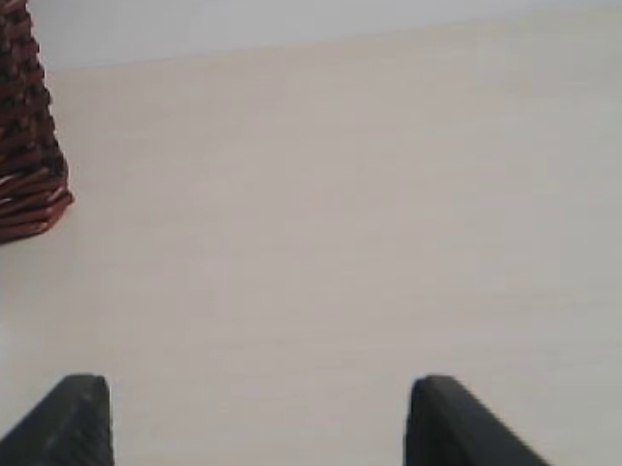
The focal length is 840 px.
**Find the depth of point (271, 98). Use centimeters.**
about 59.7 cm

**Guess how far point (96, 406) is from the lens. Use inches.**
about 4.1 in

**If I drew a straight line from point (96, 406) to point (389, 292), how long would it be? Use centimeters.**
about 32.0 cm

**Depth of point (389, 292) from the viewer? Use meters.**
about 0.418 m

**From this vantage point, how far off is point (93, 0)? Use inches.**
about 24.8 in

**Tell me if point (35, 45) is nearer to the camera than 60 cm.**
yes

